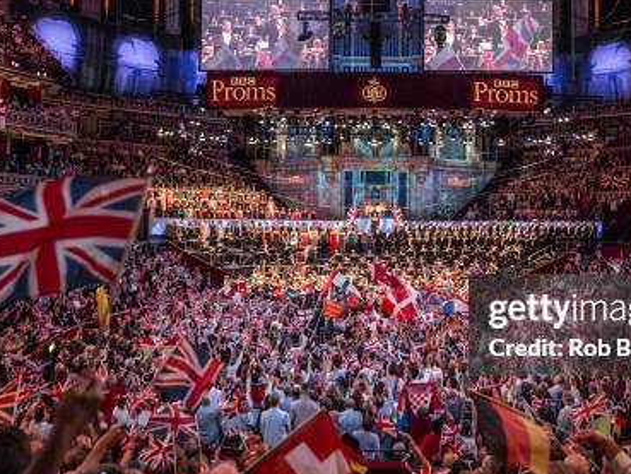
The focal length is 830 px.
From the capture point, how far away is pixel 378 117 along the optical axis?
37.8 metres

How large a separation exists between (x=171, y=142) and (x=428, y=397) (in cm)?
3544

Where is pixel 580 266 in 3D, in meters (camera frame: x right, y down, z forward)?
(10.52, 1.16, 32.17)

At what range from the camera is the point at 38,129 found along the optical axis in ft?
128

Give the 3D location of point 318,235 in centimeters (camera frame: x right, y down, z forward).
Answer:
(17, -8, 3679)

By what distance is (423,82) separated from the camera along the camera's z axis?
33.5 meters

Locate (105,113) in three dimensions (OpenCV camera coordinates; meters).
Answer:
(-11.38, -6.70, 45.54)

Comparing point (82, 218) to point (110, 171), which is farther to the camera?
point (110, 171)

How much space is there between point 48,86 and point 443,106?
20365mm

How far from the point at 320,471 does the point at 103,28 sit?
44930 mm

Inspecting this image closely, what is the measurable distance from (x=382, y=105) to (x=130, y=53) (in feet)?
67.5

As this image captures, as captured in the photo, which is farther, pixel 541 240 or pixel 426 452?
pixel 541 240

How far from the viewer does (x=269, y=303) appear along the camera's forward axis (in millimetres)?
24932

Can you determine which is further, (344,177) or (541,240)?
(344,177)

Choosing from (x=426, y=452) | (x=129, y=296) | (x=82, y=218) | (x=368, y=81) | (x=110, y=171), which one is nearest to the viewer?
(x=82, y=218)

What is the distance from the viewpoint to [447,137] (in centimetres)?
4676

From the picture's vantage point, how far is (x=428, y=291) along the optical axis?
2046 centimetres

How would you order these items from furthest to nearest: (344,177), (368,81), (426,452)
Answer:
1. (344,177)
2. (368,81)
3. (426,452)

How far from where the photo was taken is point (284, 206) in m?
47.2

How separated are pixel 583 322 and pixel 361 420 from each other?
3.78m

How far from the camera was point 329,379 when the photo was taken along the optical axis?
1430cm

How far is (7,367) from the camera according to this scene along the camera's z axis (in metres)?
14.5

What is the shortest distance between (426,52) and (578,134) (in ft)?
37.2
